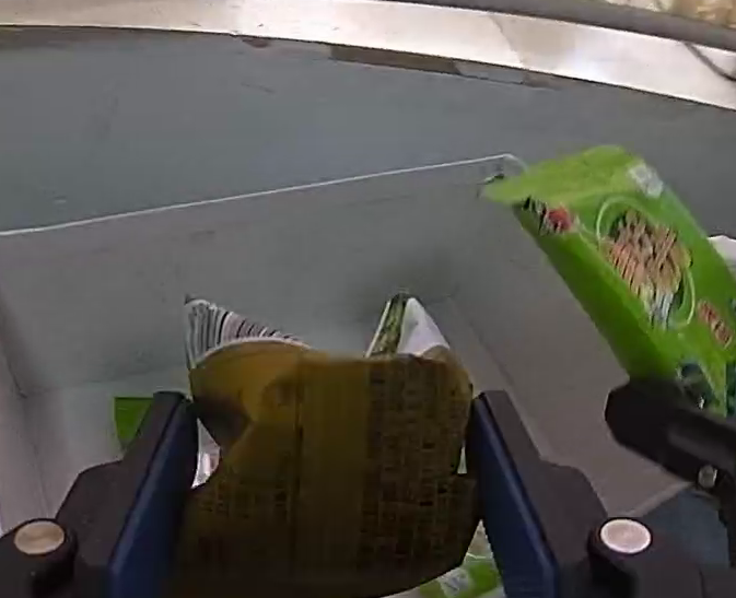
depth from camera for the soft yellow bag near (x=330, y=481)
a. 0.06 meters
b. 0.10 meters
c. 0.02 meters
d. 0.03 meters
b.
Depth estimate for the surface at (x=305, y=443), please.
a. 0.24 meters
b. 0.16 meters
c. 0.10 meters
c.
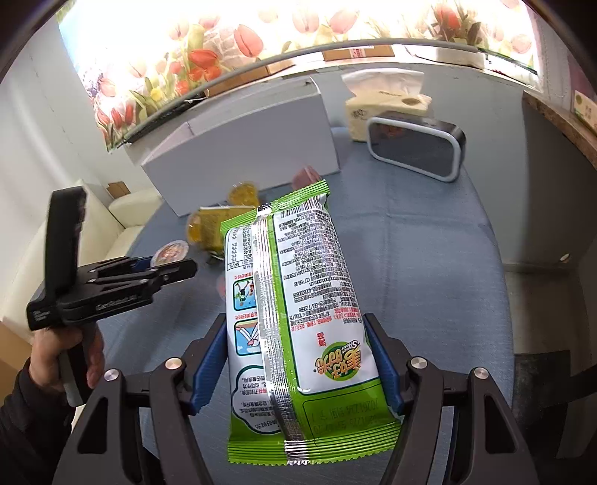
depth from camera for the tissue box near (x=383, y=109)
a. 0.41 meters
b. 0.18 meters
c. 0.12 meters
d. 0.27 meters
d.
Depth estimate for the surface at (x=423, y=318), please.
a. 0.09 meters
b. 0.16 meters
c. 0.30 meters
b.
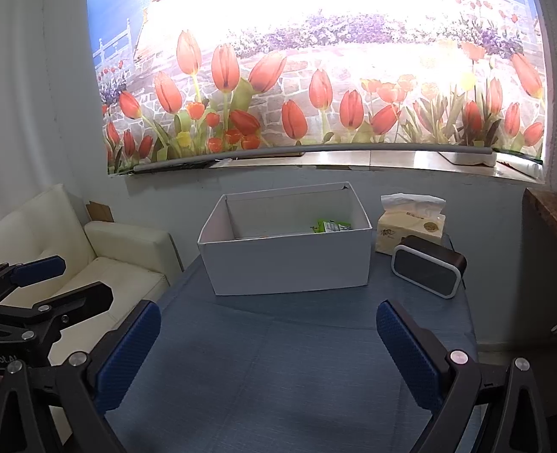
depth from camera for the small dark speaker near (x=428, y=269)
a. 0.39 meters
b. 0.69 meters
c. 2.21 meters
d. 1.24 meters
a.
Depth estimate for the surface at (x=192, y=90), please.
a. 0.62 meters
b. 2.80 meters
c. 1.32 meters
a.
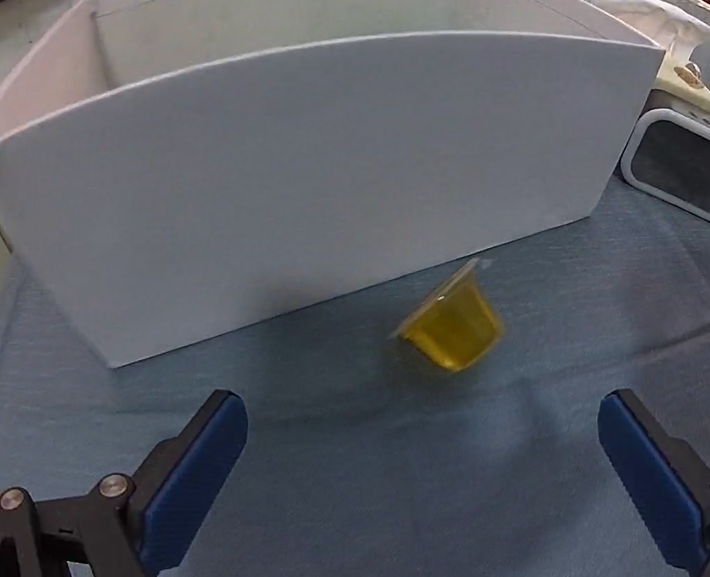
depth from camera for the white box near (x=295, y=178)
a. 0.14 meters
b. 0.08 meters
a.
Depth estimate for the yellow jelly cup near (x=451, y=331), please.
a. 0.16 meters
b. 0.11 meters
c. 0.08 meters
a.
